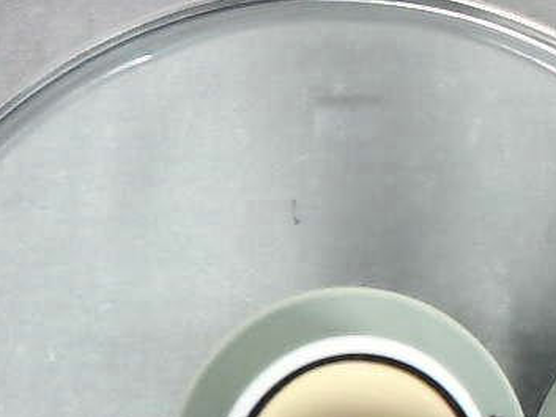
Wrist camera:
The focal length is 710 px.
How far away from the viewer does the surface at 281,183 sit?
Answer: The camera is 42.8 centimetres from the surface at 281,183.
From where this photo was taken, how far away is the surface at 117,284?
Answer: I'd estimate 41.9 centimetres.
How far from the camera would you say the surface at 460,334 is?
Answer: Approximately 13.7 centimetres.
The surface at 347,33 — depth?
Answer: 45.4 centimetres from the camera.
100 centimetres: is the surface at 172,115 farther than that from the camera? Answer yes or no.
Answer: no
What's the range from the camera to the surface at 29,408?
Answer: 40.1 centimetres or so.
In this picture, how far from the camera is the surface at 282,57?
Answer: Close to 45.4 centimetres.
